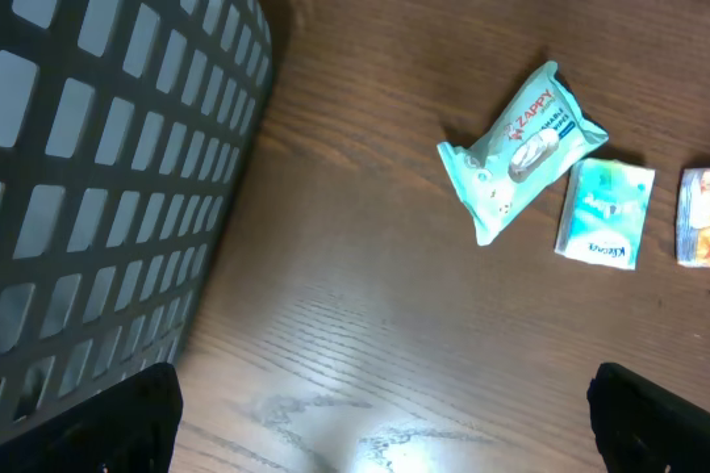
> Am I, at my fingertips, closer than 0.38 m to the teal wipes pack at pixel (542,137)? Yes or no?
yes
